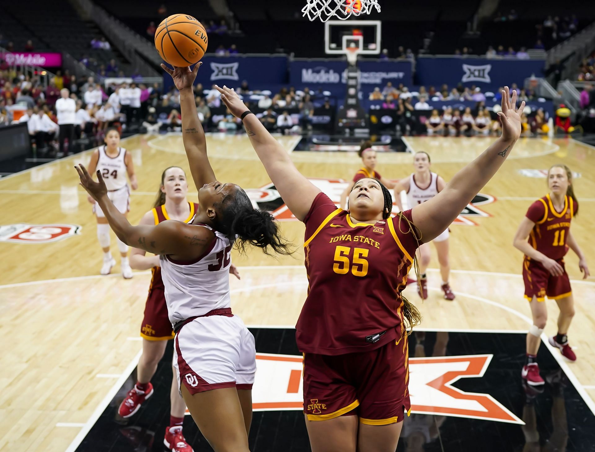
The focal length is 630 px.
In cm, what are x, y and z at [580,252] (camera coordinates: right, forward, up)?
(243, 542, -23)

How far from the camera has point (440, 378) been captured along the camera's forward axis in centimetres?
527

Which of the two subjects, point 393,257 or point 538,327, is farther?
point 538,327

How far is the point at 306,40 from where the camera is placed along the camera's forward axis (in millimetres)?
35906

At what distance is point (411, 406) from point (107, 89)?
24.5 m

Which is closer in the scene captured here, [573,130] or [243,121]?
[243,121]

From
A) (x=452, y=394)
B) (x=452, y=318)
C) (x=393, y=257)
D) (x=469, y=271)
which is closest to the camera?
(x=393, y=257)

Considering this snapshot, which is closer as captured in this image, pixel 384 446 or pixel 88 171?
pixel 384 446

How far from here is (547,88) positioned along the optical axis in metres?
27.4

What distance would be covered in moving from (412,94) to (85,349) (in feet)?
72.7

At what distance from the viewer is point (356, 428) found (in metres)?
2.73

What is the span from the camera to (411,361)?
558cm

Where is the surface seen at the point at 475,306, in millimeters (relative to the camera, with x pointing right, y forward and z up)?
(1954, 6930, -885)

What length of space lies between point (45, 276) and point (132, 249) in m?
3.83

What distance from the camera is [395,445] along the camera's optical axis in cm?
277

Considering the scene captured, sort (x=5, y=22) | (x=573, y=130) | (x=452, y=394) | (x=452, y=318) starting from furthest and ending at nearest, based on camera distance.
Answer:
1. (x=5, y=22)
2. (x=573, y=130)
3. (x=452, y=318)
4. (x=452, y=394)

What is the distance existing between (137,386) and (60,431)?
598 mm

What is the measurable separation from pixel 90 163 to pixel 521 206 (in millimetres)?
7622

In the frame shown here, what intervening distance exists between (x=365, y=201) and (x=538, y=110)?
919 inches

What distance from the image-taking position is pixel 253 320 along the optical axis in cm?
652

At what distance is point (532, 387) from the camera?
16.7 feet

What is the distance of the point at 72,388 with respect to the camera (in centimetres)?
507

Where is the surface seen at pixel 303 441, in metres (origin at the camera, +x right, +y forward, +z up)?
(0.04, 4.36, -1.48)
